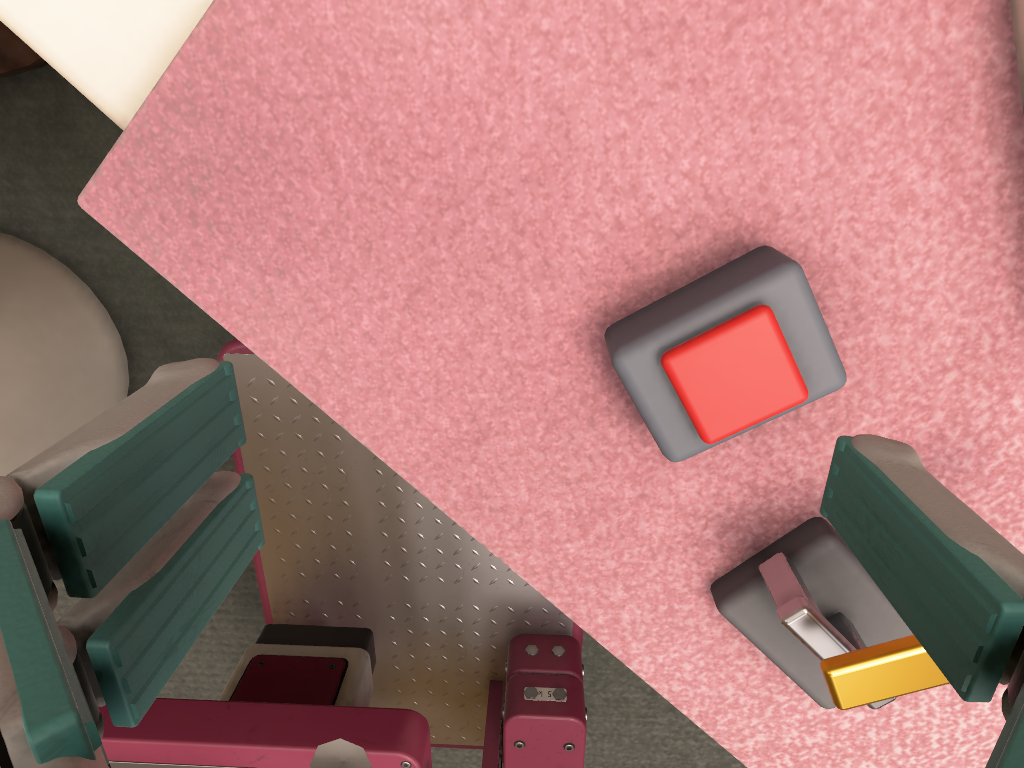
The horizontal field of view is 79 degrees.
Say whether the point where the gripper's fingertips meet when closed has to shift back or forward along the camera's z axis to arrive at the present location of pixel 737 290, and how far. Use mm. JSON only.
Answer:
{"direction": "forward", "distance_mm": 106}

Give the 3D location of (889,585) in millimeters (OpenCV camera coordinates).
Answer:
(64, 34, 106)

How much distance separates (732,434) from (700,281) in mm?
65

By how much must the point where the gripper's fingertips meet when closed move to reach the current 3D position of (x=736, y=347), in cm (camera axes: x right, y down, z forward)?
(8.0, -3.1, 10.4)

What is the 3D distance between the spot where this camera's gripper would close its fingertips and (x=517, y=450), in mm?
175

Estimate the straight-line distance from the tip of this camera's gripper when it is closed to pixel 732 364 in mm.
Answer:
135

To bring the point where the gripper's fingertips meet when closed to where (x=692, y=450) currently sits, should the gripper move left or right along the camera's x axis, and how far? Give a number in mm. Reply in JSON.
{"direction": "right", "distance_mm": 71}

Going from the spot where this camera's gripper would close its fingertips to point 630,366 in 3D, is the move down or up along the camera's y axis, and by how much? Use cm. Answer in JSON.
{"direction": "up", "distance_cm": 2.4}

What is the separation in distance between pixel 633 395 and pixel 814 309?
7.5cm

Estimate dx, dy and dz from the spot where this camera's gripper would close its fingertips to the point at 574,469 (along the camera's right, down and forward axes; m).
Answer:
(0.026, 0.025, 0.177)

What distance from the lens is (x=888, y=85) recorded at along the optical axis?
23.6 cm

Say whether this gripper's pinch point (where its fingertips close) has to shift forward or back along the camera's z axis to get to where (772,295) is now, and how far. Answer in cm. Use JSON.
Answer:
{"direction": "forward", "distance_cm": 10.4}

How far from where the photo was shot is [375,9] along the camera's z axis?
23.3 centimetres

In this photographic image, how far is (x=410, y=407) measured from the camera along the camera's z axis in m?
0.299

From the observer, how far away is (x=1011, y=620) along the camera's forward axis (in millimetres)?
83

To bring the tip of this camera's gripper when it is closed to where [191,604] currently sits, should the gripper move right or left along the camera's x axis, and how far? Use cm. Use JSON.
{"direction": "left", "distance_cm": 6.2}

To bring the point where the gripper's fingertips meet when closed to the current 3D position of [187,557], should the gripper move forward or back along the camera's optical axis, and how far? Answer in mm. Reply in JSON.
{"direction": "back", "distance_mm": 20}

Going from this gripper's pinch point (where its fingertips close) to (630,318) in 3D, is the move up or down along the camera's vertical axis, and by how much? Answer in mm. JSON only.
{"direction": "up", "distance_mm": 45}

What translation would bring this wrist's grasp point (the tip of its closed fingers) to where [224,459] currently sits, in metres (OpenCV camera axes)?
(-0.061, -0.002, -0.009)

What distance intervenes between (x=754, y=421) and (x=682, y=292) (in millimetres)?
61
